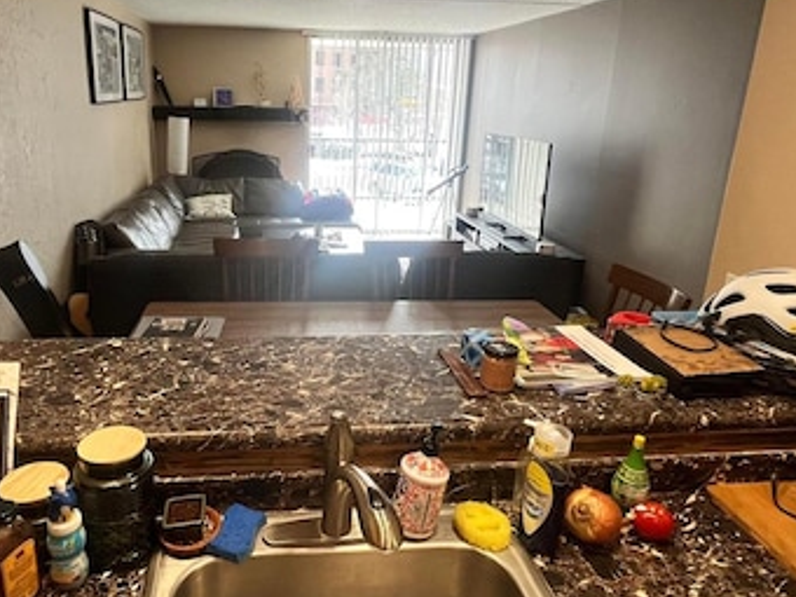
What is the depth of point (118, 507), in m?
0.812
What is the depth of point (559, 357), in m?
1.105
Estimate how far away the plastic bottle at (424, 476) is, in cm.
87.9
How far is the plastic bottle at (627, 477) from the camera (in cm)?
93.4
